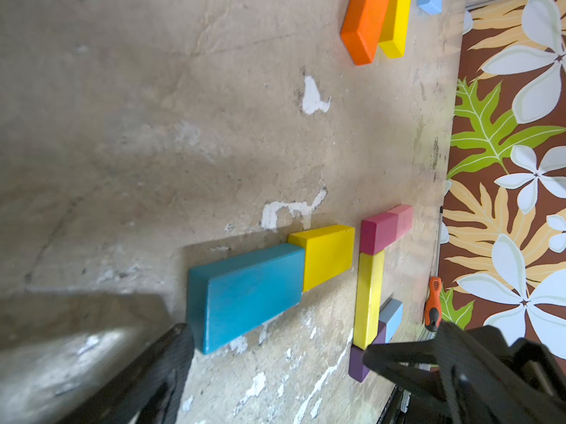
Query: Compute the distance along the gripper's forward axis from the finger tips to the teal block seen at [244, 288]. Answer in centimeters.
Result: The teal block seen at [244, 288] is 2 centimeters ahead.
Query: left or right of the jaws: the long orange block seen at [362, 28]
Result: I'm going with right.
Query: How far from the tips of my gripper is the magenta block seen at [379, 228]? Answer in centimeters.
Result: 15 centimeters, roughly.
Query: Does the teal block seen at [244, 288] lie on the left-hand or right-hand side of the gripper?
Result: left
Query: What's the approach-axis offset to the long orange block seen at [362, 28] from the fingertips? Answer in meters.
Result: Approx. 0.13 meters.
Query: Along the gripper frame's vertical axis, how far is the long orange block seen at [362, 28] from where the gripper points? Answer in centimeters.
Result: The gripper's vertical error to the long orange block seen at [362, 28], expressed in its own frame, is 11 centimeters up.
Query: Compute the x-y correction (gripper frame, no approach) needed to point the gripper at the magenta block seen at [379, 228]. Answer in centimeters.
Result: The in-plane displacement from the gripper axis to the magenta block seen at [379, 228] amounts to 6 centimeters right and 4 centimeters down.
